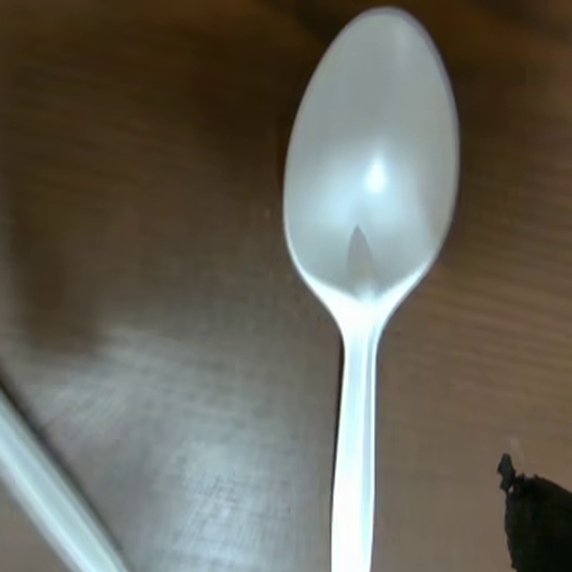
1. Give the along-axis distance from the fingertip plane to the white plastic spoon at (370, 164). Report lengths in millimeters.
50 mm.
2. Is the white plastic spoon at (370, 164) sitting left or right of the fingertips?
Right.
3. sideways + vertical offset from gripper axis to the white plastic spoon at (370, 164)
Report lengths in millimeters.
Right: 28 mm and up: 48 mm.
